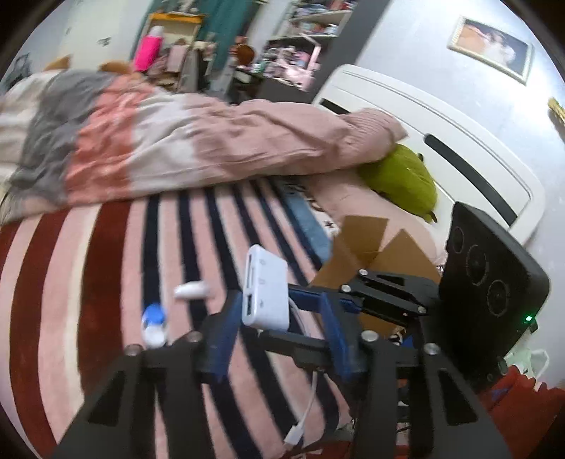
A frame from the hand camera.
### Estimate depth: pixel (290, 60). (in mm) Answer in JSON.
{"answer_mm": 1550}

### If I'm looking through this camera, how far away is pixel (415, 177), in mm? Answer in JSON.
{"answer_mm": 637}

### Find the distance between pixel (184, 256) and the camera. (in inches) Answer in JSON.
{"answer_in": 13.7}

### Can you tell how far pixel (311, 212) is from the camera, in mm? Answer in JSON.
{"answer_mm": 618}

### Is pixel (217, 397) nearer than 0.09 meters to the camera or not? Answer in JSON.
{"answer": false}

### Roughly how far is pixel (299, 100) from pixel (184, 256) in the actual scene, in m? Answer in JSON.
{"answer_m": 1.394}

